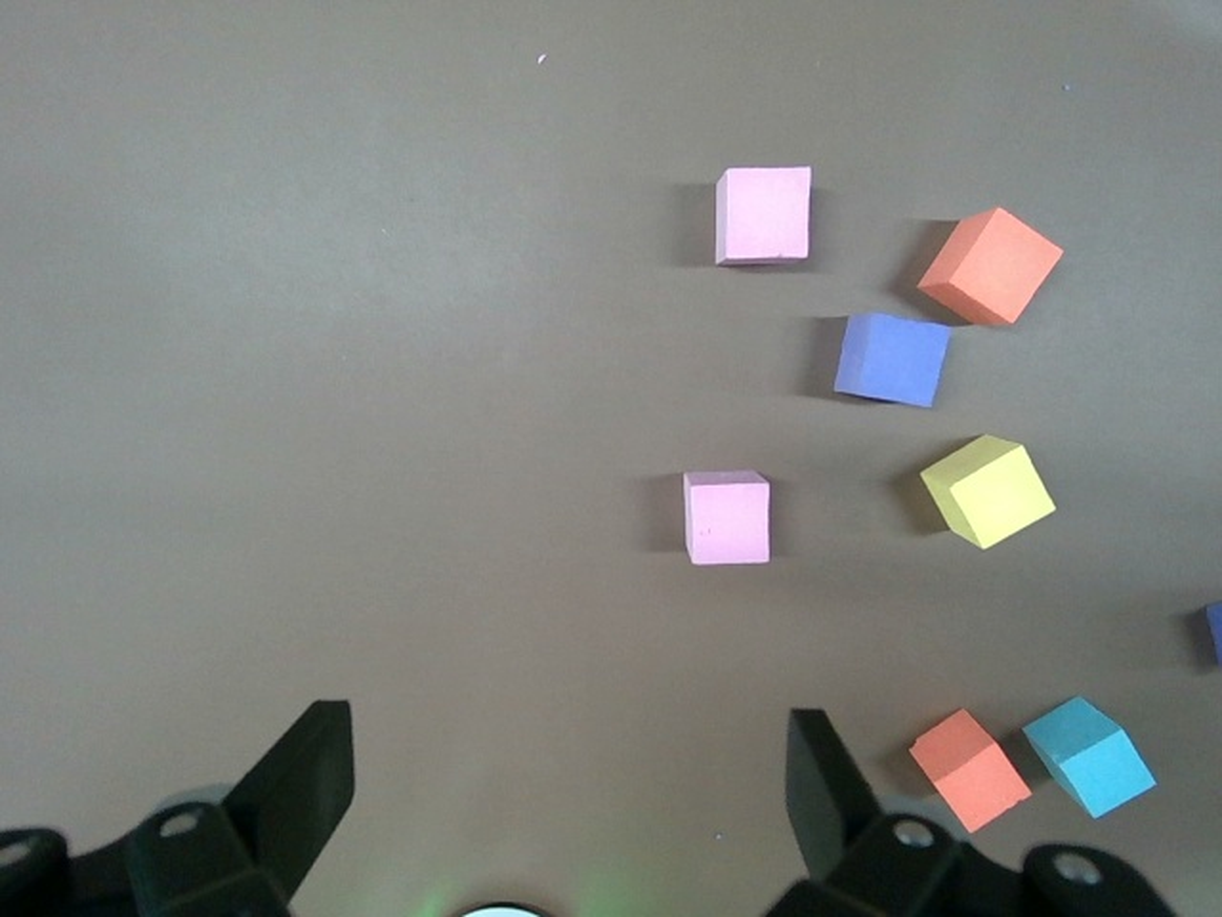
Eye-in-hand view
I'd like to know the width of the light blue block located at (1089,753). around 70 mm
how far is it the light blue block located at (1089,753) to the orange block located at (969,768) around 99 mm
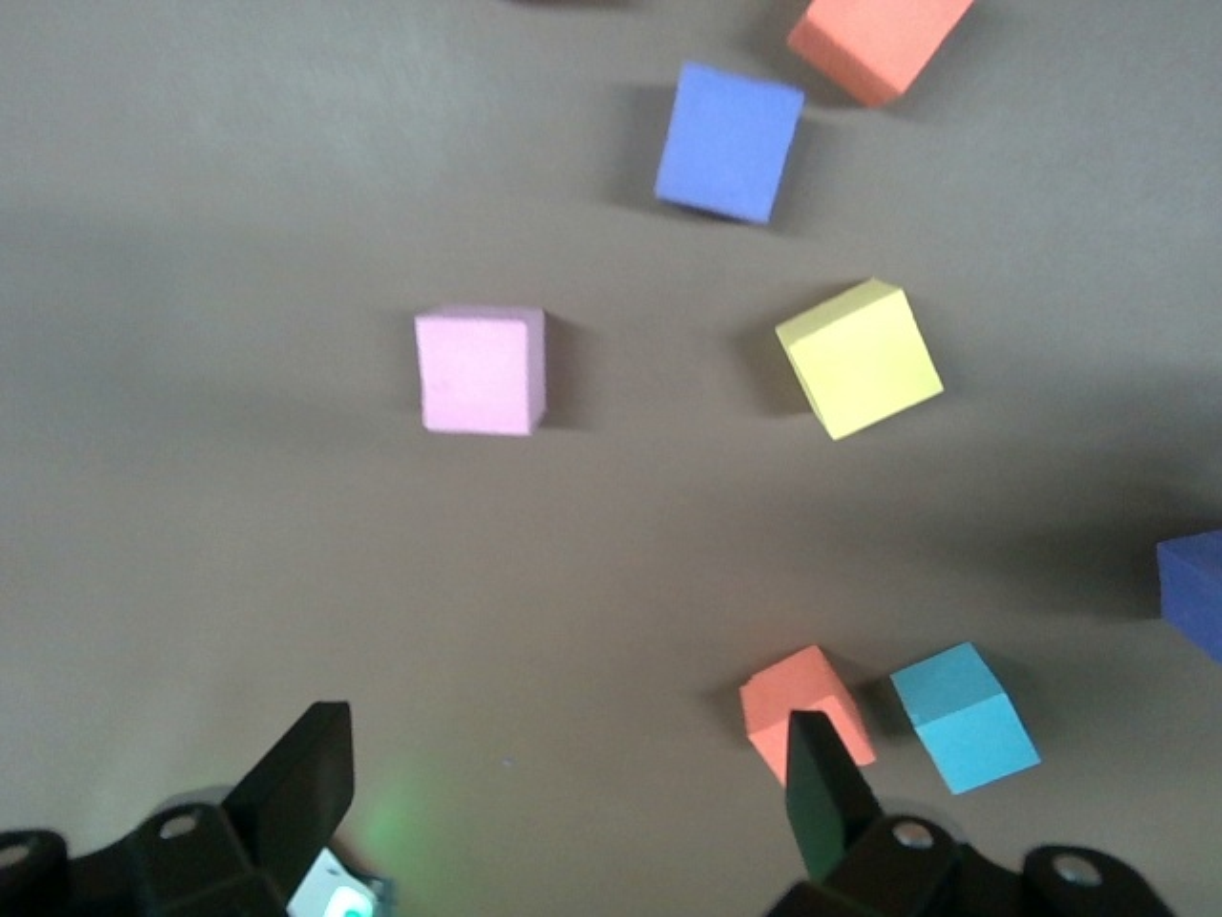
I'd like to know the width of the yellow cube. around 64 mm
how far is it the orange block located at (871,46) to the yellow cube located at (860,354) around 145 mm
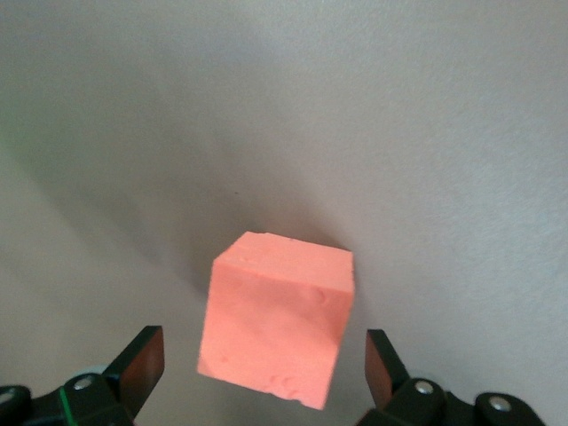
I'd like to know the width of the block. around 61 mm
